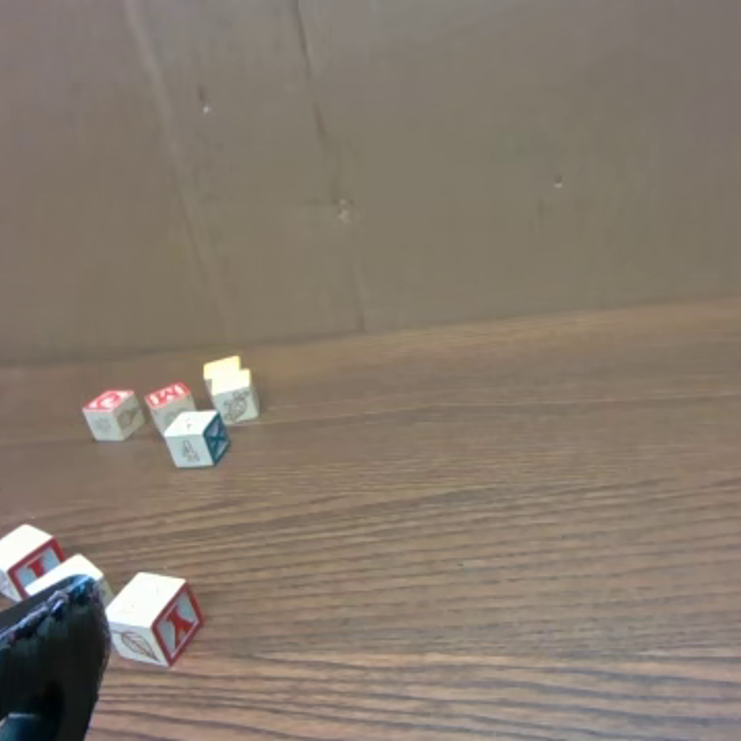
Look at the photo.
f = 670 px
Question: If I tell someone to run a cable straight from the camera to one object, which needs more cable, the pale wooden block located at (x=194, y=435) or the whitish block located at (x=153, y=614)? Answer in JSON.
Answer: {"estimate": "the pale wooden block"}

Question: If this photo were rotated 180 degrees, which would then sit nearer the bottom edge, the white block located at (x=25, y=554) or the pale wooden block located at (x=194, y=435)? Answer in JSON.
Answer: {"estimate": "the pale wooden block"}

Question: If the robot visits the white block located at (x=25, y=554) first and then the pale wooden block located at (x=194, y=435), which way does it travel between them, left or right? Answer in JSON.
Answer: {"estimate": "right"}

Question: If the pale wooden block located at (x=194, y=435) were slid straight toward the white block located at (x=25, y=554), would it move right or left across the image? Answer in JSON.
Answer: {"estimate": "left"}

